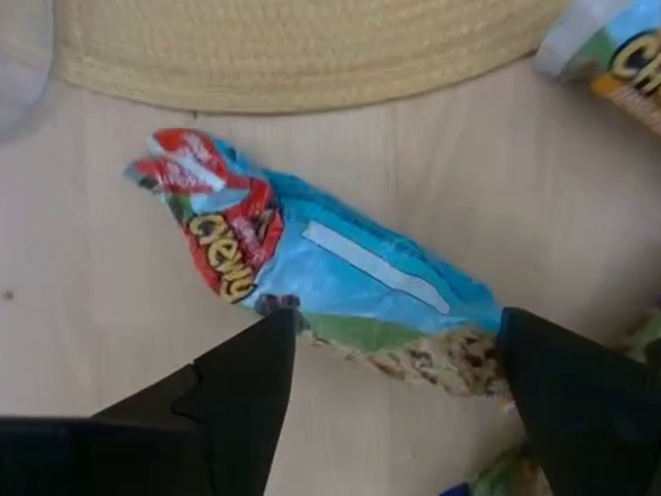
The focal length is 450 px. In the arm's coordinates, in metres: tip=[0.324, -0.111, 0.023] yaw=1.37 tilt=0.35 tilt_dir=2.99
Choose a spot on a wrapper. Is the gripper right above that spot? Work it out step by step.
Wrapper: pixel (290, 251)
Going straight down, the gripper lands at: (381, 322)
Error right in the image ≈ -0.025 m
Error up in the image ≈ 0.018 m
Image right, in the arm's axes = (cos(yaw), sin(yaw)) = (cos(1.37), sin(1.37)) = (0.199, 0.980)
Image up, in the arm's axes = (-sin(yaw), cos(yaw)) = (-0.980, 0.199)
Move = error right × image right + error up × image up = -0.025 × (0.199, 0.980) + 0.018 × (-0.980, 0.199) = (-0.023, -0.021) m
Target = tip + move = (0.324, -0.111) + (-0.023, -0.021) = (0.301, -0.132) m
Length of the move = √((-0.023)² + (-0.021)²) = 0.031 m
Lined up (within 0.02 m)? 0.031 ≥ 0.02, so no
